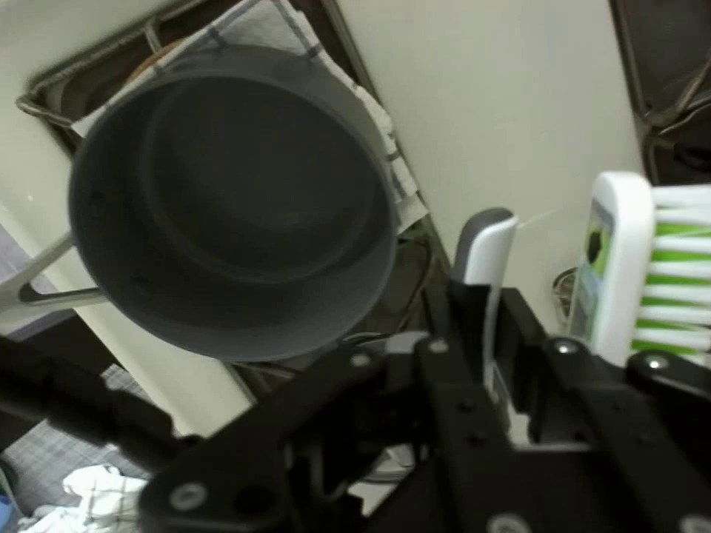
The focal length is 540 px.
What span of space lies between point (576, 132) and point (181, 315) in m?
0.311

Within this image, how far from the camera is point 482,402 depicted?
3.86 inches

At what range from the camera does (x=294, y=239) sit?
0.376 m

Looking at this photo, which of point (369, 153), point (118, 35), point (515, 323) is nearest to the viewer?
point (515, 323)

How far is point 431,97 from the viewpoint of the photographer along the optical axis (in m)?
0.391

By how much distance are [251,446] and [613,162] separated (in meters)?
0.407

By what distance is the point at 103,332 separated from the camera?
1.555 feet

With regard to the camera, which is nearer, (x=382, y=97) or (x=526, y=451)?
(x=526, y=451)

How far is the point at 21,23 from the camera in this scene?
35.7cm

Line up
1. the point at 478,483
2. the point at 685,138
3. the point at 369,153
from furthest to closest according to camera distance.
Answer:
the point at 685,138, the point at 369,153, the point at 478,483

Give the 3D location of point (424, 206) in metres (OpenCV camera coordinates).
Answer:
(0.054, -0.047, 0.422)

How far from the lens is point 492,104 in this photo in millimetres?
394

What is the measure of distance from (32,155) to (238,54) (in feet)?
0.664

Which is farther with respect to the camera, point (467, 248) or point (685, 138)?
point (685, 138)

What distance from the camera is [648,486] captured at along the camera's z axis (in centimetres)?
7.5

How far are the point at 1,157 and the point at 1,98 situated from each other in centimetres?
4.1

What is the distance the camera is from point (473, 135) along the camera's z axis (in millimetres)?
405

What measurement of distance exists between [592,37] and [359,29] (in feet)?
0.531

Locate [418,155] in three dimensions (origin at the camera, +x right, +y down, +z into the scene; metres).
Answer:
(0.048, -0.084, 0.411)

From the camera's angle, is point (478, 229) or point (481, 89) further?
point (481, 89)

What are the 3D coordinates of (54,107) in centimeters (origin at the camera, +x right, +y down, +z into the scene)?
(-20.9, -11.0, 38.4)

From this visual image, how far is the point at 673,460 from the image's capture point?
82 mm

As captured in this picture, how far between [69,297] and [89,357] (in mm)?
420
